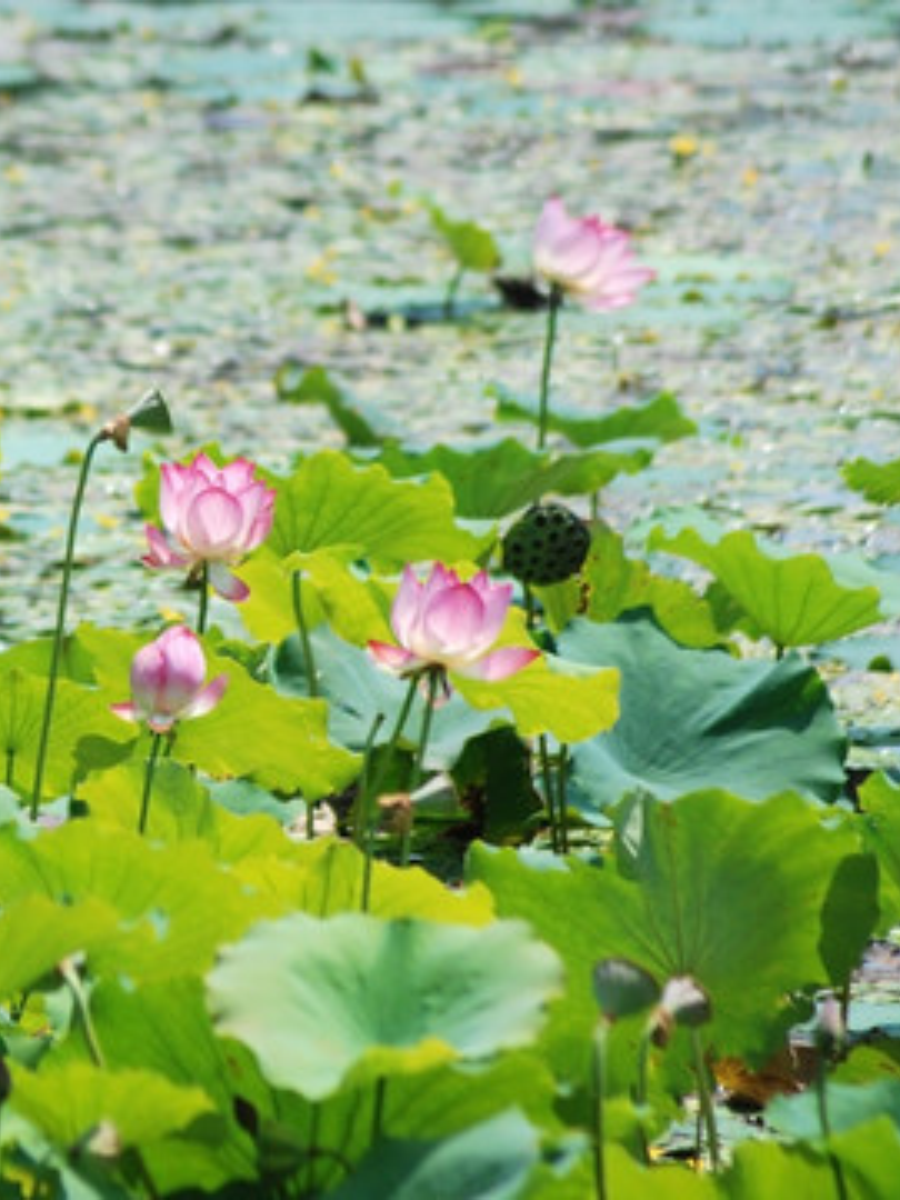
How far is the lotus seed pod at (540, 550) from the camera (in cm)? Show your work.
Endpoints: (500, 544), (592, 544)
Physical size ≈ 11.4 cm
Apparent size = 592 - 500 = 92 px
Focal length ≈ 9040 px
Depth = focal length * physical size / apparent size = 9040 * 11.4 / 92 = 1120.2 cm
